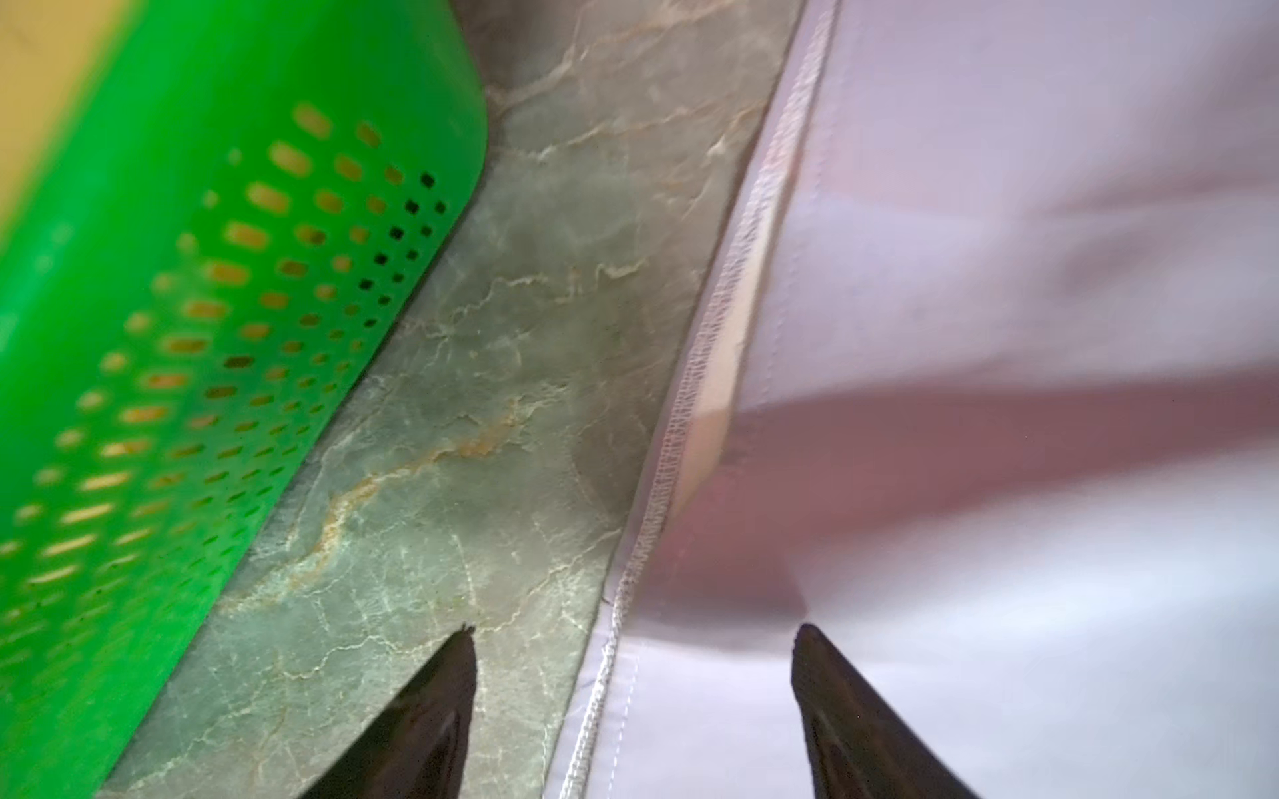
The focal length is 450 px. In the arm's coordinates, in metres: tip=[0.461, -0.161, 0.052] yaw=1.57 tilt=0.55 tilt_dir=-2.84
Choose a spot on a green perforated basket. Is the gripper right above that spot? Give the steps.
Green perforated basket: at (237, 214)
Where the gripper would land: (659, 584)
Offset right in the picture ≈ -0.059 m
Offset up in the picture ≈ 0.078 m
Picture right, in the arm's axes = (cos(yaw), sin(yaw)) = (cos(1.57), sin(1.57)) = (0.001, 1.000)
Picture up, in the arm's axes = (-sin(yaw), cos(yaw)) = (-1.000, 0.001)
Move = offset right · picture right + offset up · picture up = -0.059 · (0.001, 1.000) + 0.078 · (-1.000, 0.001) = (-0.078, -0.059) m
Target = tip + move = (0.461, -0.161) + (-0.078, -0.059) = (0.383, -0.220) m
Length of the move = √((-0.078)² + (-0.059)²) = 0.098 m
Lined up (within 0.02 m)? 0.098 ≥ 0.02, so no
